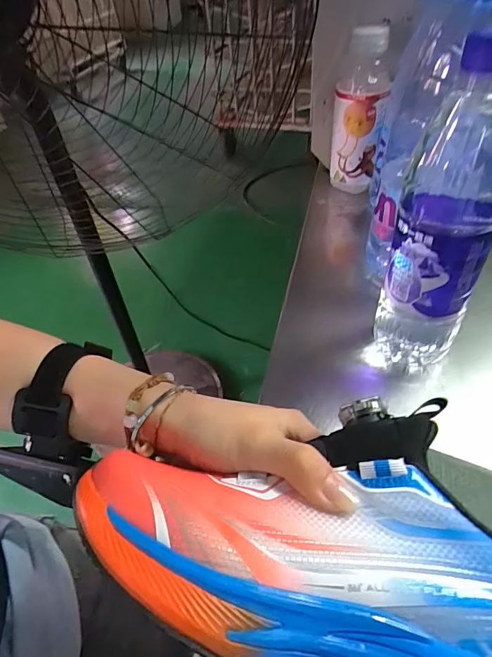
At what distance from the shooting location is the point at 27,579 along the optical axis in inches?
11.46

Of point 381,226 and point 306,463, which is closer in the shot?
point 306,463

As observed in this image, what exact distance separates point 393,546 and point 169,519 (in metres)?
0.097

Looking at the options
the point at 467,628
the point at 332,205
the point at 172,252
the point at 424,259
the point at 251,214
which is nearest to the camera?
the point at 467,628

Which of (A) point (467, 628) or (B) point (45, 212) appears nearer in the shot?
(A) point (467, 628)

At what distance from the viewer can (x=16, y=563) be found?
28.8cm

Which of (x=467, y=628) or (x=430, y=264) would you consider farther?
(x=430, y=264)

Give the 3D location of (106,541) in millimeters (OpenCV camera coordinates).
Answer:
(-61, 94, 175)

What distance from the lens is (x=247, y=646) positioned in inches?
5.80

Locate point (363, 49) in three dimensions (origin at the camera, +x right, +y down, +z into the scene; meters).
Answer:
(0.130, -0.311, 0.443)

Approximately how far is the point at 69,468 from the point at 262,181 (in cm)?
182.0

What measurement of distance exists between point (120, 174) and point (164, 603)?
0.643m

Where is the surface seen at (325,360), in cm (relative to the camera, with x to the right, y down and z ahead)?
(7.5, 3.0, 37.5)

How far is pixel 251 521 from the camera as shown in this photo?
17.8 cm

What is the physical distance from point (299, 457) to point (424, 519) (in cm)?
6.0

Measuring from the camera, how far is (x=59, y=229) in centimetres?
69.9

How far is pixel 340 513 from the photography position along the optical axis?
182 millimetres

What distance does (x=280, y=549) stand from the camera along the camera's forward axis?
6.57 inches

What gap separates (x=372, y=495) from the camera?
184mm

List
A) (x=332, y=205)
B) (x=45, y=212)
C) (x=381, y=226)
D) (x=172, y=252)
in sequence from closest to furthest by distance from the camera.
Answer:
(x=381, y=226)
(x=332, y=205)
(x=45, y=212)
(x=172, y=252)

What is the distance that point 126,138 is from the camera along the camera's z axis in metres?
0.575

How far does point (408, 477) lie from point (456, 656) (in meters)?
0.064

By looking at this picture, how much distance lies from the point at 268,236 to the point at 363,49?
1.319 meters
